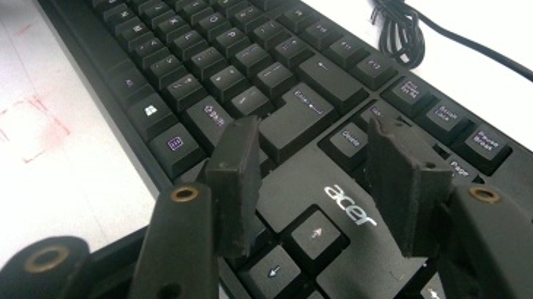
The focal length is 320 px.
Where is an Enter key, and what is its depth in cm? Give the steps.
Location: (305, 113)
Endpoints: (281, 107), (309, 140)
Span in the image = √((309 - 281)² + (140 - 107)²) = 43 px
Actual span ≈ 2.0 cm
Depth = focal length · actual span / span in the image = 320 · 2.0 / 43 = 14.9 cm
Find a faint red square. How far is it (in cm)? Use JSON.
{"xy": [28, 127], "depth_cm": 16.7}
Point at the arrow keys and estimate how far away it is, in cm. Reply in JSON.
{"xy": [313, 234], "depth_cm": 11.3}
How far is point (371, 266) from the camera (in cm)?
11.0
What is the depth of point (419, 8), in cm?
22.7
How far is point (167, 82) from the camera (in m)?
0.160
